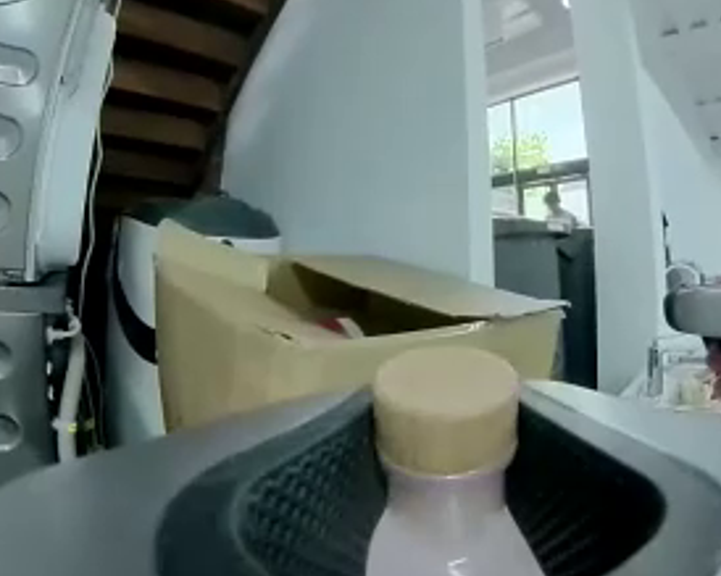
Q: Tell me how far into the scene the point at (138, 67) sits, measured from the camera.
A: 1.527 meters
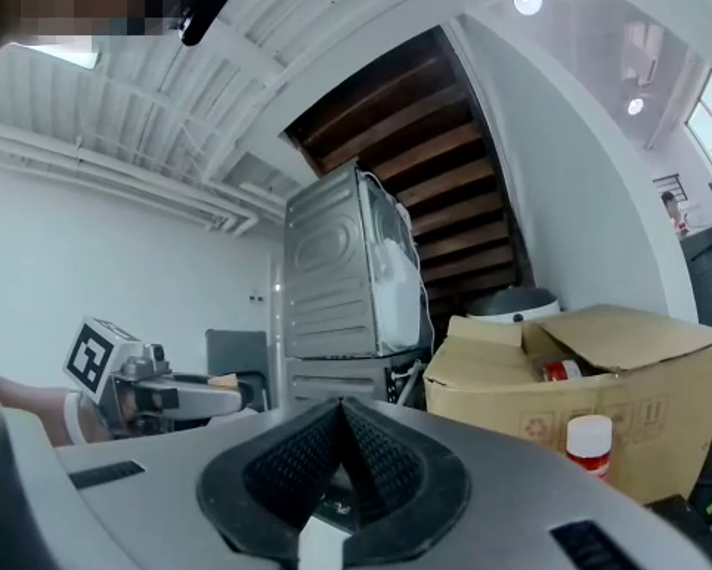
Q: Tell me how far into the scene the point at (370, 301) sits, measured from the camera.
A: 0.776 meters
